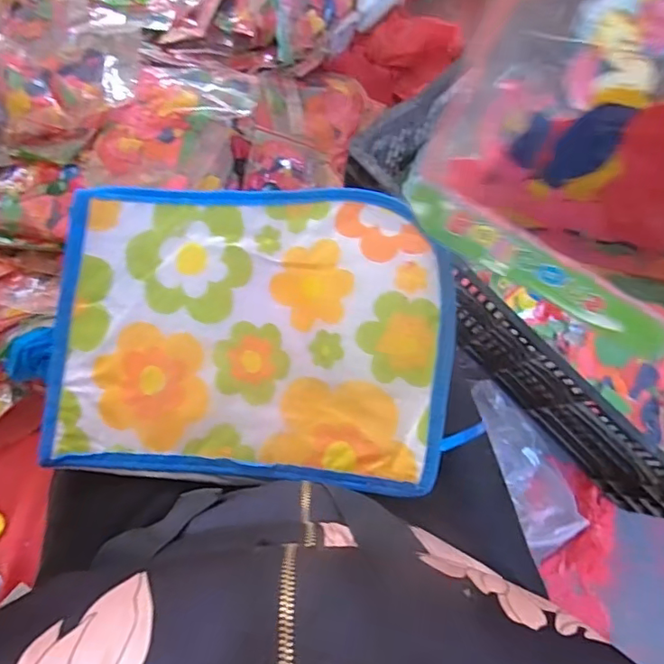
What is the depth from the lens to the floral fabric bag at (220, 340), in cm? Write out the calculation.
Edge pixels: (54, 340), (454, 340)
Real size across the line of sight ~ 27.2 cm
Size in pixels = 454 - 54 = 400 px
Focal length ~ 540 px
Distance from the camera = focal length * real size / size in pixels = 540 * 27.2 / 400 = 36.7 cm
